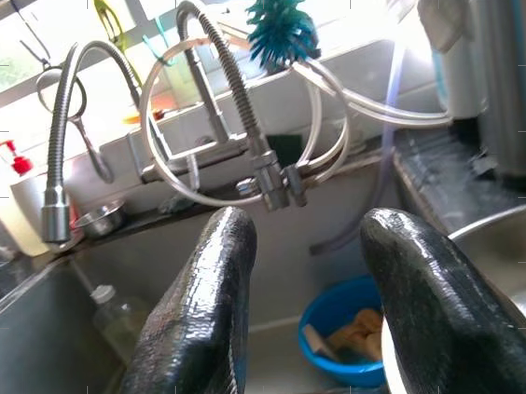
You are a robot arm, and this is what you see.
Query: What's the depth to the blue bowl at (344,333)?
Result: ~19.7 in
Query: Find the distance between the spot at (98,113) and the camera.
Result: ~24.8 in
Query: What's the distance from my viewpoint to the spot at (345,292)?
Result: ~20.7 in
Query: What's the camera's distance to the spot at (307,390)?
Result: ~18.5 in
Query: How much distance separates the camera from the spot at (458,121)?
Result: ~15.2 in
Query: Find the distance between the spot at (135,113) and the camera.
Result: ~24.6 in
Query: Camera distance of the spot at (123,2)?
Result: ~20.5 in
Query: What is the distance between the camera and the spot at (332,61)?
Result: ~19.3 in
